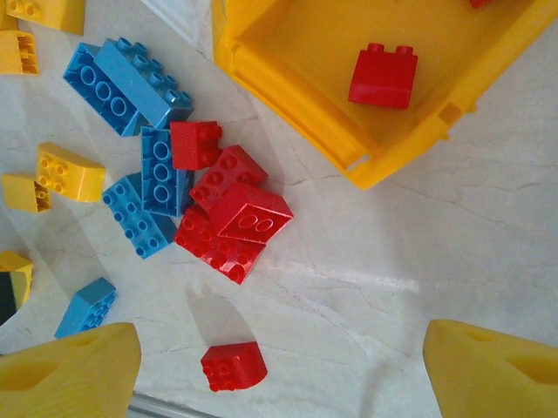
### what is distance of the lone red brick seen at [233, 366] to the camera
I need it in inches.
11.0in

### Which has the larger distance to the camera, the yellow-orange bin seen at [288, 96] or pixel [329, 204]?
Pixel [329, 204]

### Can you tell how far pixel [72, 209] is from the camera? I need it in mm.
313mm

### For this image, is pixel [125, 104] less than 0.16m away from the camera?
Nope

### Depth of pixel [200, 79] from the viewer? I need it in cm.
24.4cm

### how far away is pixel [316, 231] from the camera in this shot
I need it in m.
0.249m

